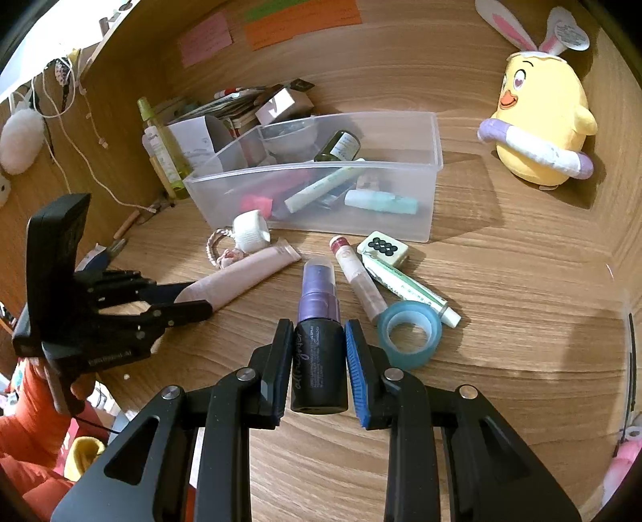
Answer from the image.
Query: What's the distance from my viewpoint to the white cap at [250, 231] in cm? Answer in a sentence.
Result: From the lens, the white cap at [250, 231] is about 21.5 cm away.
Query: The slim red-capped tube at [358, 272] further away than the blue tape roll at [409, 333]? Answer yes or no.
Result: Yes
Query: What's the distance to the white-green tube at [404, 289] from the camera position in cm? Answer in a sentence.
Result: Measured from the camera, the white-green tube at [404, 289] is 15.3 cm away.
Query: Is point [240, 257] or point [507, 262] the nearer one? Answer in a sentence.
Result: Looking at point [240, 257] and point [507, 262], the camera sits closer to point [507, 262].
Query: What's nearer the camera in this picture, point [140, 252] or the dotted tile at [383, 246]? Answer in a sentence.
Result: Comparing point [140, 252] and the dotted tile at [383, 246], the smaller distance from the camera belongs to the dotted tile at [383, 246].
